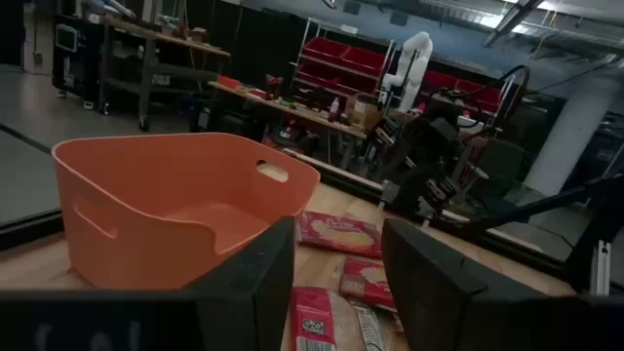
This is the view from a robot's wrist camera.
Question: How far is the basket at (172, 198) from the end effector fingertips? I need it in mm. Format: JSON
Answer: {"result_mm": 372}

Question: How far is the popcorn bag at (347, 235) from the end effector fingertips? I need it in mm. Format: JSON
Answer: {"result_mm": 426}

